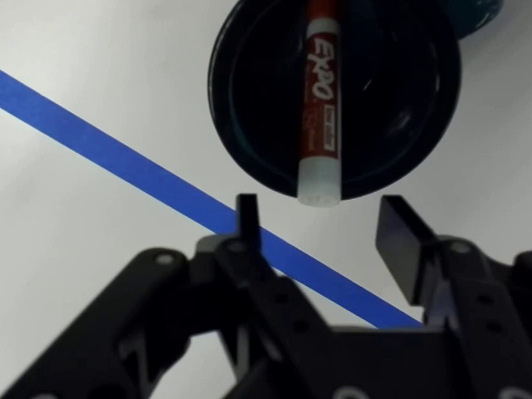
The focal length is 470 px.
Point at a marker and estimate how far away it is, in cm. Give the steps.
Pixel: (322, 81)
Endpoints: (303, 95), (340, 95)
Size in the image = 340 - 303 = 37 px
Actual size ≈ 1.6 cm
Depth = focal length × actual size / size in the image = 470 × 1.6 / 37 = 20.3 cm
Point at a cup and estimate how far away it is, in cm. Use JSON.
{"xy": [448, 62], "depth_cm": 18.3}
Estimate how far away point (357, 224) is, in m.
0.33
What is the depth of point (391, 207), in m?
0.15
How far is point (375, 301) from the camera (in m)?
0.36
